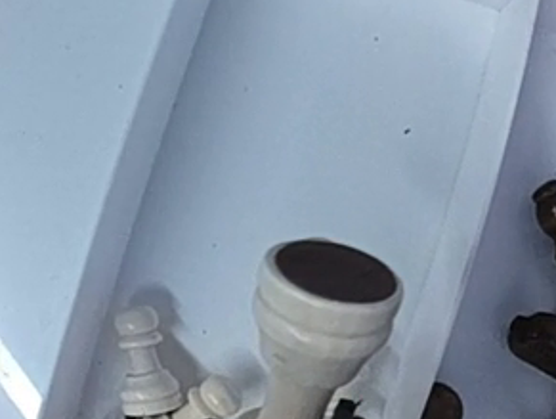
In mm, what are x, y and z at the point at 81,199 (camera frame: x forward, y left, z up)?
(171, 53, 2)

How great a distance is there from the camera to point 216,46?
0.560ft

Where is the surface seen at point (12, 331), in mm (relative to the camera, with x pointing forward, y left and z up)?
(172, 73, -36)

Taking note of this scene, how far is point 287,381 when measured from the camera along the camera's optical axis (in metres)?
0.08

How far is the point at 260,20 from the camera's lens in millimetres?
170

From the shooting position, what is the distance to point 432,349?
144 millimetres

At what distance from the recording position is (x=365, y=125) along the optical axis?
0.17 m

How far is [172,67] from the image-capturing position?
16.3 cm

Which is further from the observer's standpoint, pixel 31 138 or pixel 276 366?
pixel 31 138

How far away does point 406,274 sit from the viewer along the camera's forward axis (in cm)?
17.0

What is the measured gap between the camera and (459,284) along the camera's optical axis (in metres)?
0.14

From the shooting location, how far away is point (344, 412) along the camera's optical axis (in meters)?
0.10

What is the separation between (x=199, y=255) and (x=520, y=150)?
0.09 metres

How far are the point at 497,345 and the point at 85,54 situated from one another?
0.453 feet

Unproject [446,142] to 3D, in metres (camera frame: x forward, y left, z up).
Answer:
(0.170, -0.045, 0.017)

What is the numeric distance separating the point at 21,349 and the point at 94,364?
0.02 m

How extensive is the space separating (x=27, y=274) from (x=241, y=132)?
7.1 cm

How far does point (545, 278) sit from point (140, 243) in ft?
0.36

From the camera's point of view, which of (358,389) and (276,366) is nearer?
(276,366)

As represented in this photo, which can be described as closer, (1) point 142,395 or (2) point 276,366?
(2) point 276,366

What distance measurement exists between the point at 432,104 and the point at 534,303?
0.203 ft
